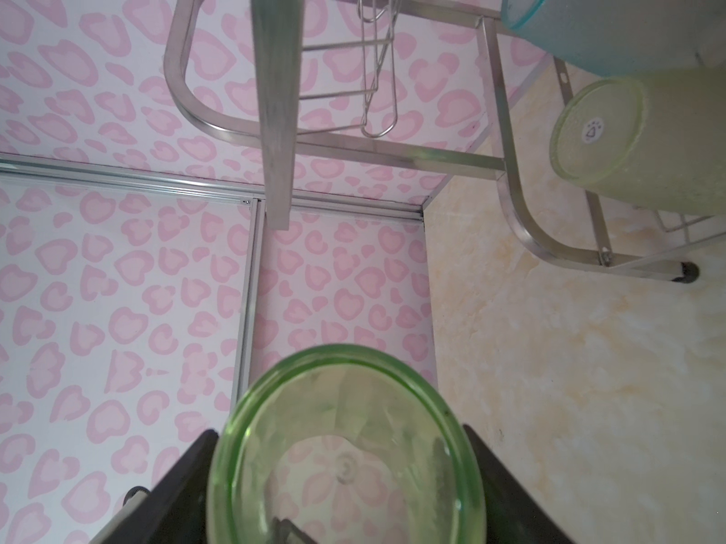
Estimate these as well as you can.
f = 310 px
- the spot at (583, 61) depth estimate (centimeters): 24.3
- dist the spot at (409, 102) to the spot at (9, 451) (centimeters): 88.5
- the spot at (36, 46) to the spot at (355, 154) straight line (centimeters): 54.4
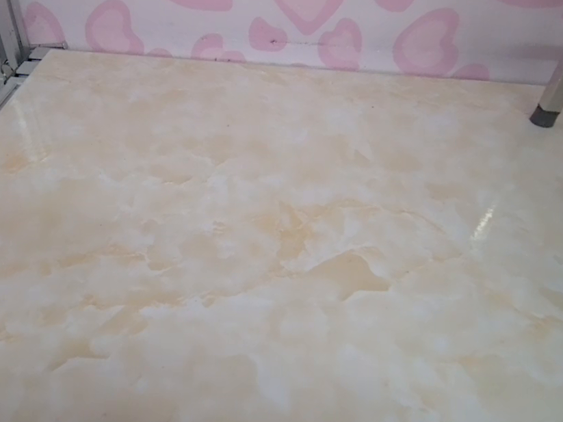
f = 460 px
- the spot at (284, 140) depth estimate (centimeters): 34.2
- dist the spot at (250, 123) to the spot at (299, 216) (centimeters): 10.0
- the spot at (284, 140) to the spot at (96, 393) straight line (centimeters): 21.0
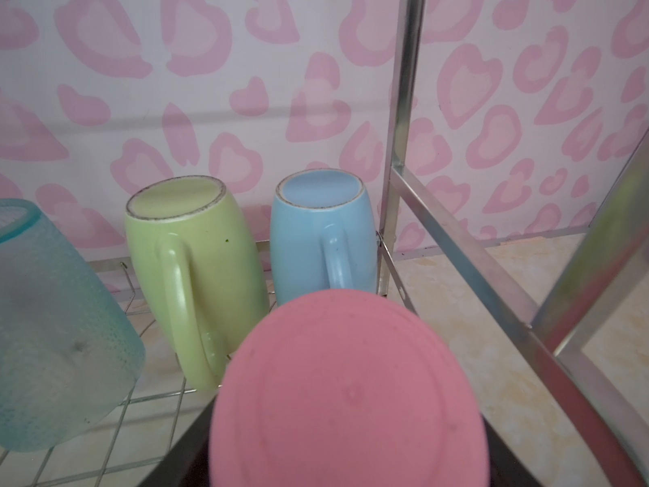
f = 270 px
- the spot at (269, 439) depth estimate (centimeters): 5.3
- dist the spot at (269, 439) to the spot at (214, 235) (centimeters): 12.9
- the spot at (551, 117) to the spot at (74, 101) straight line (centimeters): 50.4
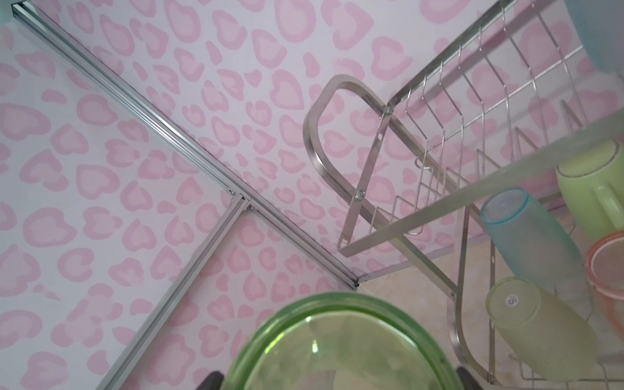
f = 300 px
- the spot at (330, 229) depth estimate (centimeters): 77.7
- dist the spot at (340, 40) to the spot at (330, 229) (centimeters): 43.3
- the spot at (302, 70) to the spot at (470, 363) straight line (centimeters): 48.7
